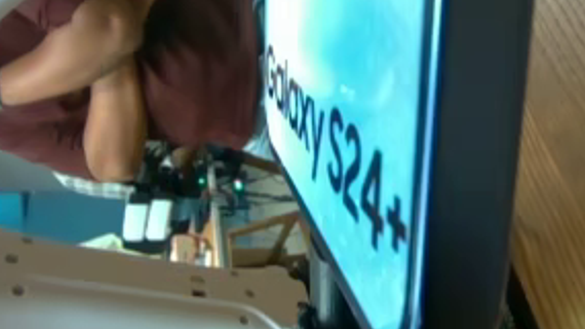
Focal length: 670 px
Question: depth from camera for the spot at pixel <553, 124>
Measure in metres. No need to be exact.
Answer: 0.42

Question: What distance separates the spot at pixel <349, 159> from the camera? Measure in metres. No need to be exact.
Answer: 0.07

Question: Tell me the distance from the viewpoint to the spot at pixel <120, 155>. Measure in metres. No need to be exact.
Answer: 1.11

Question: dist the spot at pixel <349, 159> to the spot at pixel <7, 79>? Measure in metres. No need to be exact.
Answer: 0.99

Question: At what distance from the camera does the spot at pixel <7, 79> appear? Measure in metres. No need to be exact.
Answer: 0.97

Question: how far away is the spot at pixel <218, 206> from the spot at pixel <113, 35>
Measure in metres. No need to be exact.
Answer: 0.86

